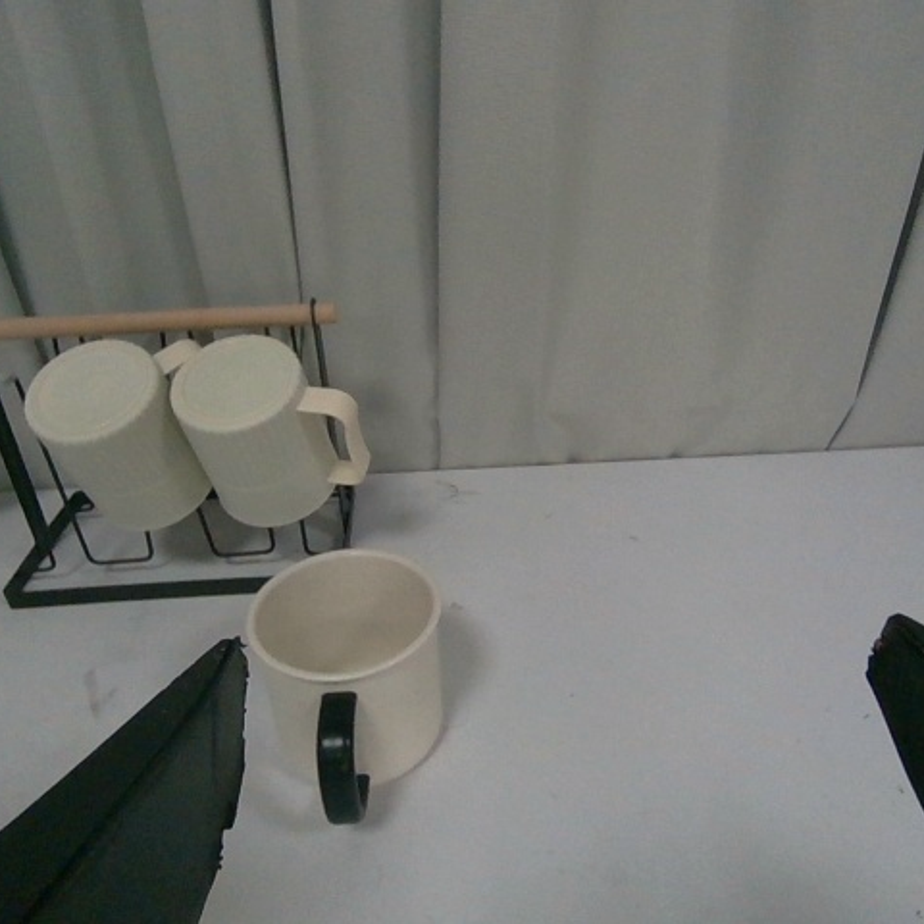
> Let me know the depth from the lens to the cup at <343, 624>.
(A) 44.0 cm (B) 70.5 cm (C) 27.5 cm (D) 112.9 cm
(A) 44.0 cm
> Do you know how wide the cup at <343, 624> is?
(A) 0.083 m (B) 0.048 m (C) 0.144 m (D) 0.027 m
(A) 0.083 m
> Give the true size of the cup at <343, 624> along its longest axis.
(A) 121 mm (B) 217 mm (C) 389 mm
(A) 121 mm
